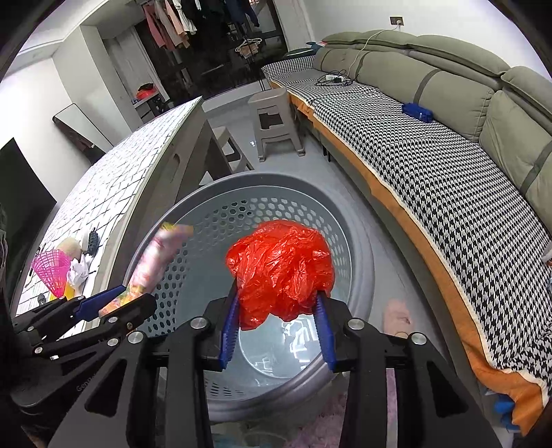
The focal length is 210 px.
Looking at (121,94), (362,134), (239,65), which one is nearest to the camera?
(362,134)

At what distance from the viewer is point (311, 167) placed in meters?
1.417

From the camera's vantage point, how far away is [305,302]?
0.095 metres

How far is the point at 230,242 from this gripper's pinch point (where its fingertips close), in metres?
0.212

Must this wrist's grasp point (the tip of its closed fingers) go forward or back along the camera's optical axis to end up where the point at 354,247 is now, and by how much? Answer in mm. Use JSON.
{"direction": "forward", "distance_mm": 21}

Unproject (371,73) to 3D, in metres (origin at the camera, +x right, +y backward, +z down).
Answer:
(0.688, -1.087, -1.176)

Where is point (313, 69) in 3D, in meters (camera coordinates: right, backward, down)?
(0.444, -1.978, -2.018)

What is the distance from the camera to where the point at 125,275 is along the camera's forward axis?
8.09 inches

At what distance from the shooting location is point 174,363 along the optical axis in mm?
52

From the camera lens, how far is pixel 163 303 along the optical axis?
0.797 ft

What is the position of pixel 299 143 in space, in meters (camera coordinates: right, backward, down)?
(0.175, -1.507, -0.696)

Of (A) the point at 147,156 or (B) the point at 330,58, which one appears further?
(B) the point at 330,58

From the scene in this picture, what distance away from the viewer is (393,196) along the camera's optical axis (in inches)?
22.85

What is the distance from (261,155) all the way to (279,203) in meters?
1.505

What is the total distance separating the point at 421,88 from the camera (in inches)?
28.51

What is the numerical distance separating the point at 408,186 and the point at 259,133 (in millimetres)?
1280

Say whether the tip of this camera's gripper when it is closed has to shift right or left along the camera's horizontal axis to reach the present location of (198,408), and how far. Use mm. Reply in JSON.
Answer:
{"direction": "left", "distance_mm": 22}

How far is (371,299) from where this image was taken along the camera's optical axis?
4.91 inches

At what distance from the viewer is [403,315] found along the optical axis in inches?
26.10

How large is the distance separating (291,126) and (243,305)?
1564 millimetres

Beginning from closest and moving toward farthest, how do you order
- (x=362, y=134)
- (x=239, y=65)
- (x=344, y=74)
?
(x=362, y=134) → (x=344, y=74) → (x=239, y=65)

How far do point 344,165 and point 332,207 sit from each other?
3.252ft

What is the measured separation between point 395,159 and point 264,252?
0.674 metres

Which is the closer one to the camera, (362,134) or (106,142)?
(362,134)

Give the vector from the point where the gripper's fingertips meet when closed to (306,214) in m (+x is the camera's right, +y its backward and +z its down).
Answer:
(0.034, -0.120, -0.061)

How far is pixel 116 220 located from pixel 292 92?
1.624 meters

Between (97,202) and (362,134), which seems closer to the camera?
(97,202)
